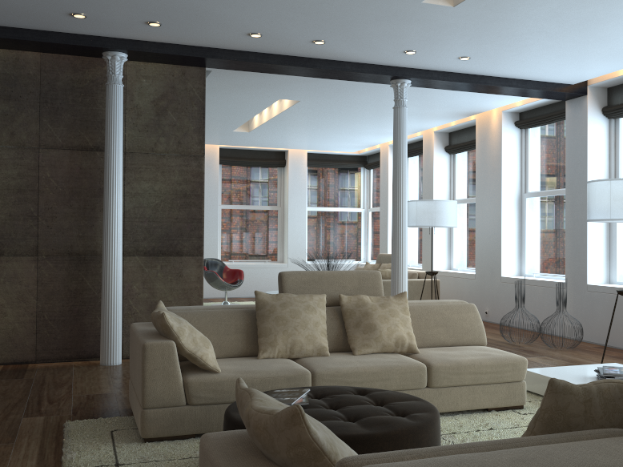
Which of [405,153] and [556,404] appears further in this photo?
[405,153]

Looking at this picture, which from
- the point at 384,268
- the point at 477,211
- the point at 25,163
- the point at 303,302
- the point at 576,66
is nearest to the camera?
the point at 303,302

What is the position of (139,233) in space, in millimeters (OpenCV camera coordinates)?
(-1675, -1, 7022)

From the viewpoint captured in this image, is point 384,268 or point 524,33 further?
point 384,268

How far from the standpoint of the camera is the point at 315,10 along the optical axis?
5633 mm

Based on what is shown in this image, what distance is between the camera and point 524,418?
4.55 metres

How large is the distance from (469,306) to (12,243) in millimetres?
4186

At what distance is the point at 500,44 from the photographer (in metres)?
6.50

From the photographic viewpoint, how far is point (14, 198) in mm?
6680

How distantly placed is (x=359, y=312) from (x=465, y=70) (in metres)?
3.67

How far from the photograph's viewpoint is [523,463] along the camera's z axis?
4.92ft

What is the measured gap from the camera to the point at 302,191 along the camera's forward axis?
1464cm

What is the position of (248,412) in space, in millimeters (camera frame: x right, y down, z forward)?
(-165, 473, 1887)

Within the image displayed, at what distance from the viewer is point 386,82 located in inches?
303

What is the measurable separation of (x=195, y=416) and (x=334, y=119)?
7283 mm

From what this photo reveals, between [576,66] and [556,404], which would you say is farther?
[576,66]

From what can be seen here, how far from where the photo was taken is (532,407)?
4886mm

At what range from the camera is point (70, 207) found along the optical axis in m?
6.82

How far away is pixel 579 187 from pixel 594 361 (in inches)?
92.6

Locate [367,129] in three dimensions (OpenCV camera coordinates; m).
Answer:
(0.92, -1.72, 11.67)

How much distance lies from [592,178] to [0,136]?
635 centimetres

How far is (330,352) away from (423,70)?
378cm

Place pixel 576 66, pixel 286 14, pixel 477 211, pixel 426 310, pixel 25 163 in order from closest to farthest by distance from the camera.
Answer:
pixel 426 310
pixel 286 14
pixel 25 163
pixel 576 66
pixel 477 211
